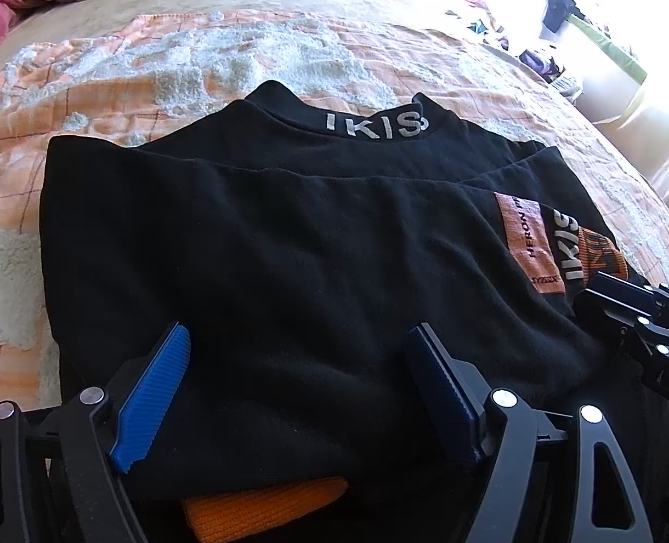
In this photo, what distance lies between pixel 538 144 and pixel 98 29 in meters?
0.601

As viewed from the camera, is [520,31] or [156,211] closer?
[156,211]

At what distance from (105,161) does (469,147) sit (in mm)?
245

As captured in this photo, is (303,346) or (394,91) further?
(394,91)

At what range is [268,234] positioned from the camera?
13.4cm

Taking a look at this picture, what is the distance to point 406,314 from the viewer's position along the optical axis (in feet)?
0.421

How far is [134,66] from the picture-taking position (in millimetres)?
228

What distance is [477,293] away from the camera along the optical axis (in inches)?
5.60

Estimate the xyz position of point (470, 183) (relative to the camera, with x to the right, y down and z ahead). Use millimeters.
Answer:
(89, -55, 203)

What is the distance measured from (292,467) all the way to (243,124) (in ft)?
0.566

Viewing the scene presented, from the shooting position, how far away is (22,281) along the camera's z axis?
0.111m

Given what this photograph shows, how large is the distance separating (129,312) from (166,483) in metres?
0.060

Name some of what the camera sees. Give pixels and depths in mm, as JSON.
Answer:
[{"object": "black sweater", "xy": [297, 251], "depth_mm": 132}]

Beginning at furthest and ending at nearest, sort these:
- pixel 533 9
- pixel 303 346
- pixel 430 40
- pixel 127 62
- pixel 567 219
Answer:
pixel 533 9 → pixel 430 40 → pixel 127 62 → pixel 567 219 → pixel 303 346

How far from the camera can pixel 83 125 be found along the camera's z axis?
0.575ft

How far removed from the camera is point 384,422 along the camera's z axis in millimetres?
95

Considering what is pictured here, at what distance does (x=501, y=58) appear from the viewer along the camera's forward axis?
0.511m

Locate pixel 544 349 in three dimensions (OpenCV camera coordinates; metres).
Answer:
(0.093, 0.036, 0.126)
